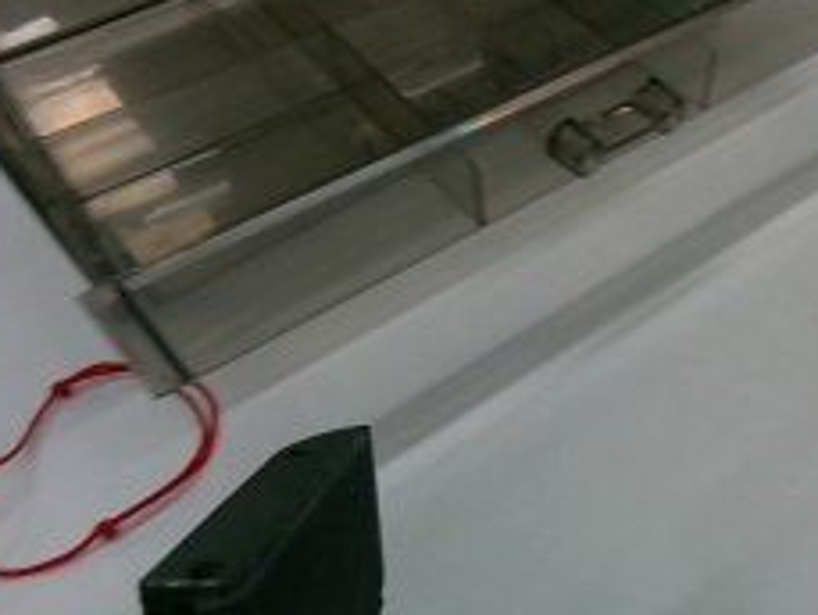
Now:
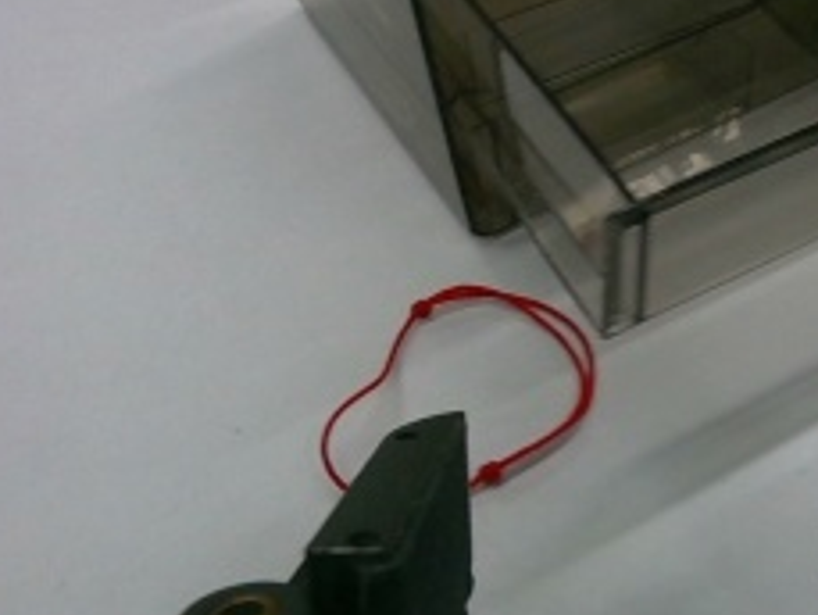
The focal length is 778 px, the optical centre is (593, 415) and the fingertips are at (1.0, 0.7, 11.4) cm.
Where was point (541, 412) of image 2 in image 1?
[162, 468]
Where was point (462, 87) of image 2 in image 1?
[49, 195]
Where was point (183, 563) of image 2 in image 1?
out of view
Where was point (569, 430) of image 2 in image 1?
[186, 482]
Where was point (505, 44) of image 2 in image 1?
[44, 157]
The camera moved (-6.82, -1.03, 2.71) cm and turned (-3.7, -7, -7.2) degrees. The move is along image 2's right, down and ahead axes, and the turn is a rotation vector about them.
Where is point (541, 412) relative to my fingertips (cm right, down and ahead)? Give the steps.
Same point in image 1: (162, 468)
Lens distortion: small
With the camera's turn undone = (162, 468) rotated by (3.7, 7, 7.2) degrees = (279, 371)
Disparity in x = 279 − 541 = -262 px
Pixels from centre = 279 − 593 = -314 px
Depth = (focal length × move right − pixels from centre × move ahead) / disparity = (778 × (-6.82) − (-314) × 2.71) / (-262) = (-5305.96 − (-850.94)) / (-262) = -4455.02 / (-262) = 17.0 cm
Right of the camera = (x − centre x) × depth / focal length = (541 − 593) × 17.0 / 778 = -1.1 cm
Down from the camera = (y − centre y) × depth / focal length = (412 − 415) × 17.0 / 778 = -0.1 cm
From the fingertips = (right, down, depth) − fingertips = (-1.1, -0.1, 17.0) − (1.0, 0.7, 11.4) = (-2.1, -0.8, 5.6) cm
Between the fingers? no
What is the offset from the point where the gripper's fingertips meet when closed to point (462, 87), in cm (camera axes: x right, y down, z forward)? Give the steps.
Same point in image 1: (49, 195)
Lens distortion: small
With the camera's turn undone = (49, 195) rotated by (3.7, 7, 7.2) degrees = (202, 100)
Disparity in x = 202 − 462 = -260 px
Pixels from centre = 202 − 593 = -391 px
Depth = (focal length × move right − pixels from centre × move ahead) / disparity = (778 × (-6.82) − (-391) × 2.71) / (-260) = (-5305.96 − (-1059.61)) / (-260) = -4246.35 / (-260) = 16.3 cm
Right of the camera = (x − centre x) × depth / focal length = (462 − 593) × 16.3 / 778 = -2.7 cm
Down from the camera = (y − centre y) × depth / focal length = (87 − 415) × 16.3 / 778 = -6.9 cm
From the fingertips = (right, down, depth) − fingertips = (-2.7, -6.9, 16.3) − (1.0, 0.7, 11.4) = (-3.7, -7.6, 4.9) cm
Between the fingers? no
